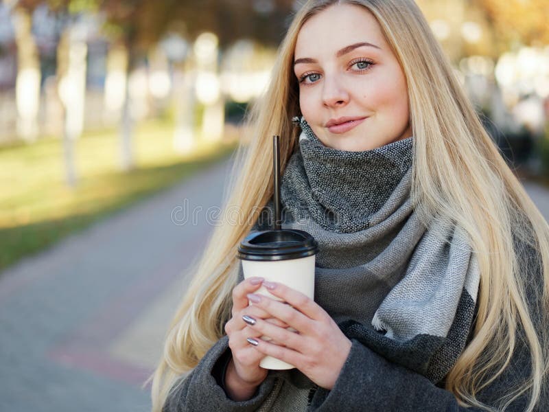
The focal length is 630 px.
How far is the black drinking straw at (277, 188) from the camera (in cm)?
154.5
